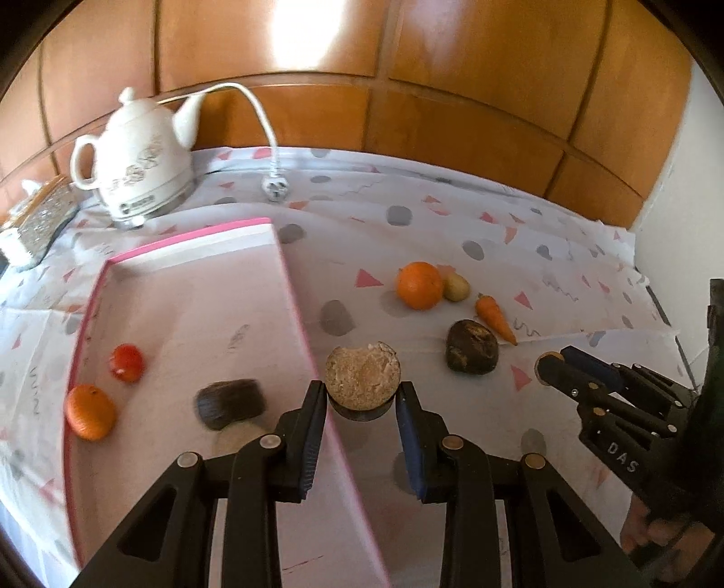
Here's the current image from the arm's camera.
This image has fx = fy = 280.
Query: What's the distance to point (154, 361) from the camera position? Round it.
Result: 17 cm
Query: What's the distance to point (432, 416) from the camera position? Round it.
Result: 9 cm
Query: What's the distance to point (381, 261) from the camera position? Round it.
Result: 27 cm
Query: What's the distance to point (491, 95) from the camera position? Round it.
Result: 31 cm
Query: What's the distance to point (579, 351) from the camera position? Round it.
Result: 16 cm
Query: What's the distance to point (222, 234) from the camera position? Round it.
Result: 23 cm
